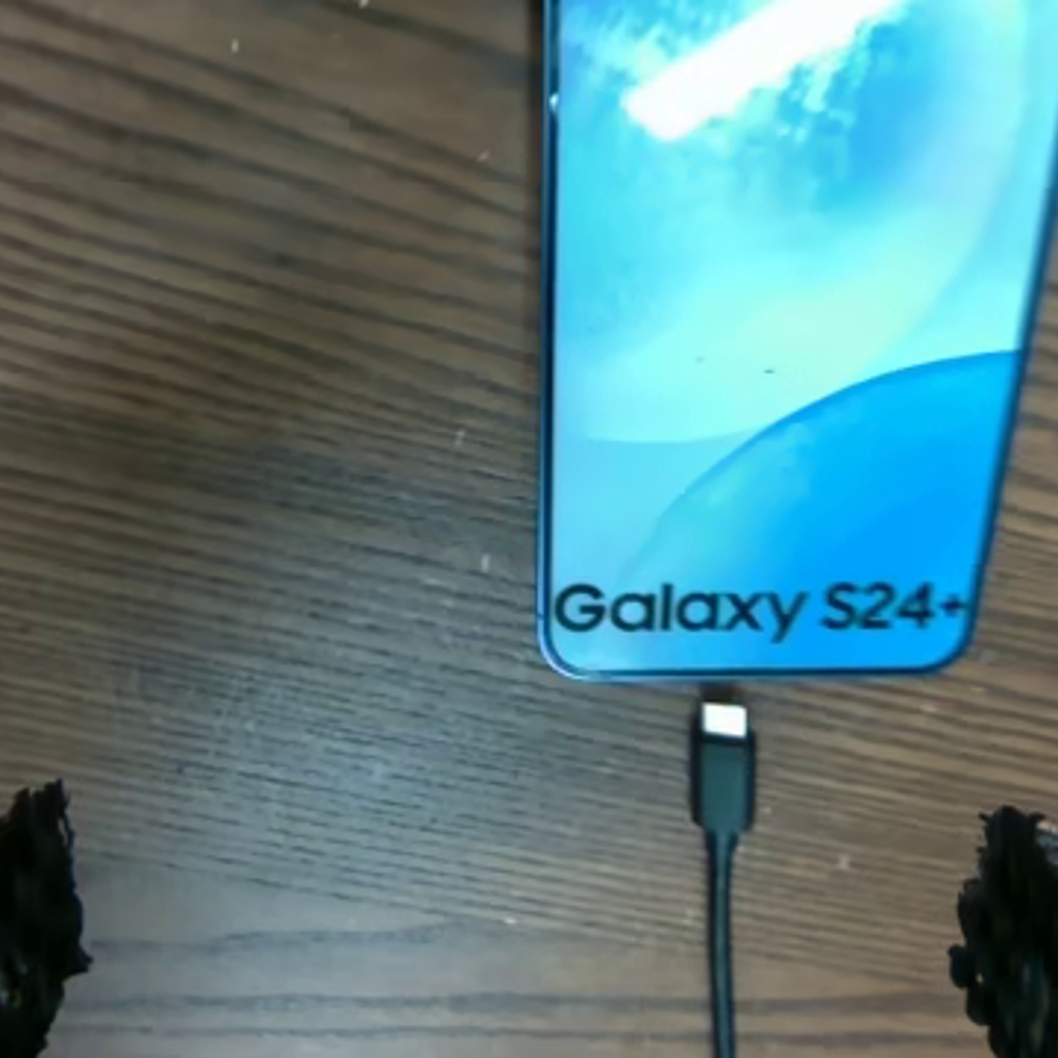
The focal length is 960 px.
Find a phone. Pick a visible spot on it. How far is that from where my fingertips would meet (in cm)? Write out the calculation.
Where the fingertips would meet: at (527, 869), depth ≈ 9.5 cm
Phone: at (812, 145), depth ≈ 13.6 cm
Forward = object depth - fingertip depth = 13.6 - 9.5 = 4.1 cm
Right of the fingertips ≈ 4.0 cm
Down from the fingertips ≈ -8.9 cm
Distance = √(forward² + right² + down²) = √(4.1² + 4.0² + (-8.9)²) = 10.6 cm
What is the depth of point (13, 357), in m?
0.15
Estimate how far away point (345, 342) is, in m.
0.15
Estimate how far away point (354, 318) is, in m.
0.15
